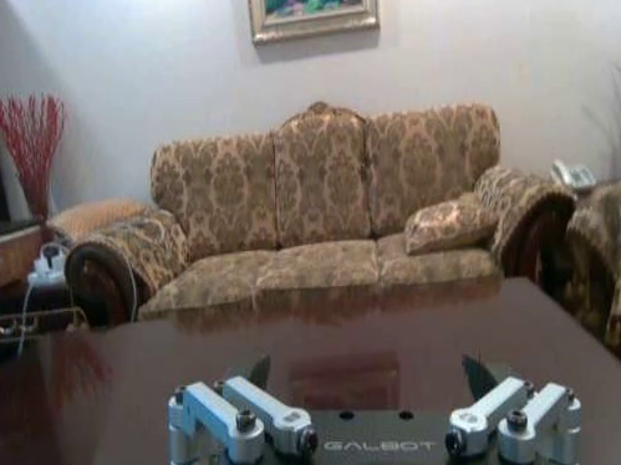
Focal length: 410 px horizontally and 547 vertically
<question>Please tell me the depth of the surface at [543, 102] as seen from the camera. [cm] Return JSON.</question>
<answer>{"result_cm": 244.5}</answer>
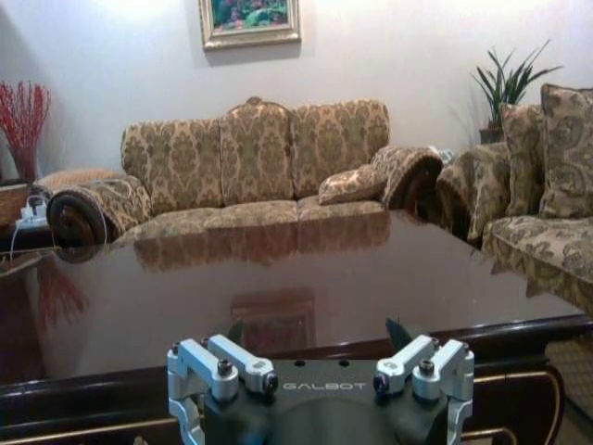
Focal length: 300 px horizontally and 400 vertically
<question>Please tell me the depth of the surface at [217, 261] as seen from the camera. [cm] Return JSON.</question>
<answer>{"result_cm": 101.0}</answer>
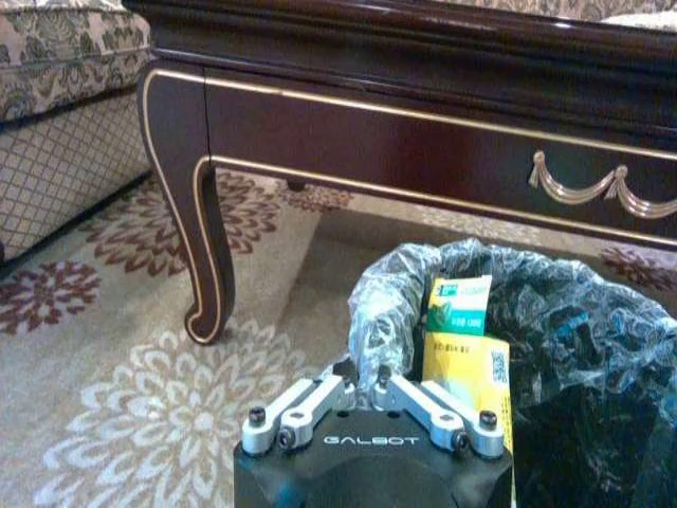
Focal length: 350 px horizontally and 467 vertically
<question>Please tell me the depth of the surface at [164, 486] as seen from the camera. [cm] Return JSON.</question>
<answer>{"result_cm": 51.6}</answer>
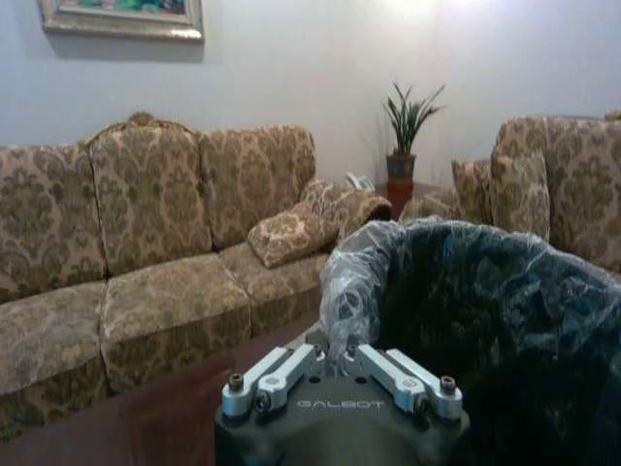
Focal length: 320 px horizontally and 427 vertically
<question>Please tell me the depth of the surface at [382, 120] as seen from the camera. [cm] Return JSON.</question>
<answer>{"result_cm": 286.7}</answer>
